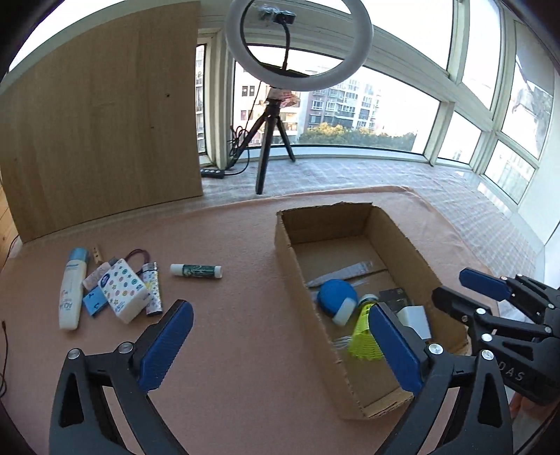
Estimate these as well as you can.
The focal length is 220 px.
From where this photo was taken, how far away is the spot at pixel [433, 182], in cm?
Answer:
62.3 cm
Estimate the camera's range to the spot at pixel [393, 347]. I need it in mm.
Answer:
76 mm
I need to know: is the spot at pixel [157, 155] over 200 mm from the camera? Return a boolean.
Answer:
true
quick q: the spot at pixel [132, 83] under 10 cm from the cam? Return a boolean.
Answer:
false
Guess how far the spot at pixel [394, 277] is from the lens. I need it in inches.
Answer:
11.4 in
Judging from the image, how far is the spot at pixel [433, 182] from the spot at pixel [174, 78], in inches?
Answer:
32.6 in
